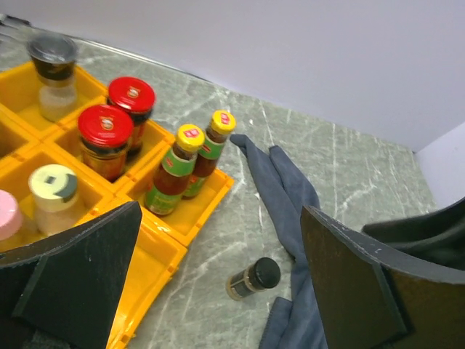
Question: I'd like the distance from the camera to the small dark-capped bottle seen at <262, 275>. Answer in centimetres. Leave out the unit.
Answer: 37.0

Question: How far off is the yellow tray seen at <19, 83> from whoever took this picture, in centimetres? Leave out the unit.
Answer: 42.5

Question: How wide is the small dark-capped bottle seen at <262, 275>, so I know how far to open the claw, in centimetres? Leave out the unit.
Answer: 3.5

Question: Out of the yellow-capped sauce bottle seen at <221, 125> and the grey-blue cloth seen at <294, 326>, which one is the farther away?
Answer: grey-blue cloth

